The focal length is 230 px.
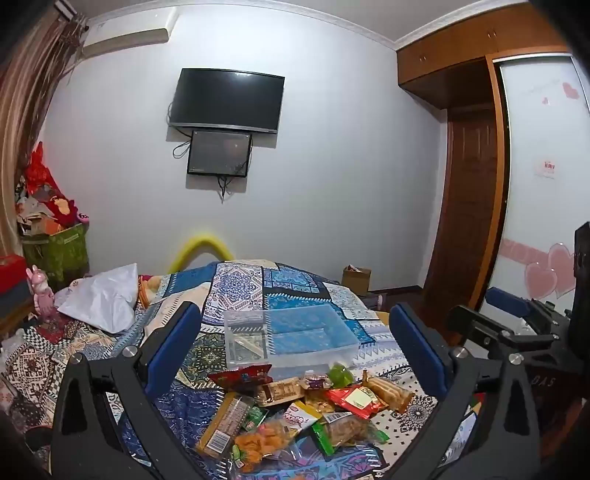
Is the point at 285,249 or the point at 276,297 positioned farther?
the point at 285,249

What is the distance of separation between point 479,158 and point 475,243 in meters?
0.77

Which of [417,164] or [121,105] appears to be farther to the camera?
[417,164]

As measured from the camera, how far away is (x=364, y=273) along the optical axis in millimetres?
1521

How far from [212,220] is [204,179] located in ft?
0.93

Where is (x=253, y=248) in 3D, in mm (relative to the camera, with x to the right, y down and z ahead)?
(-295, 68, 1586)

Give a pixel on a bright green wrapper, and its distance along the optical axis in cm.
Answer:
(341, 375), 35.5 cm

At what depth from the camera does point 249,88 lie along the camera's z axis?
1.22 m

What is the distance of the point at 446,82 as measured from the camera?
1.21 metres

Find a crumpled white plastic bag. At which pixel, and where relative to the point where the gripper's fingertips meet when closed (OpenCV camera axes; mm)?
(106, 299), offset (-750, 207, 512)

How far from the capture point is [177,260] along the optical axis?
1.41 metres

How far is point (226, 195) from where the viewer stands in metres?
1.44

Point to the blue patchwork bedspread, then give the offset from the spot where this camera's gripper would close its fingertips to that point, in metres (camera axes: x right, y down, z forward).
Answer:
[291, 288], offset (-0.014, 0.127, 0.600)

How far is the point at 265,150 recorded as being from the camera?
1.44 m

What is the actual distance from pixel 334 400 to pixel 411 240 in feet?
6.78

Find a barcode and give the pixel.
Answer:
(218, 442)

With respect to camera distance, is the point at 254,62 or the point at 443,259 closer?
the point at 254,62

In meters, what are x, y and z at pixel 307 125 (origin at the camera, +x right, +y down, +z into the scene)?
(0.084, -0.805, 1.473)

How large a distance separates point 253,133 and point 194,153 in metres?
0.41

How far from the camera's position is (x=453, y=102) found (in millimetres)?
1492

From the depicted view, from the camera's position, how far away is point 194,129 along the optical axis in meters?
1.21
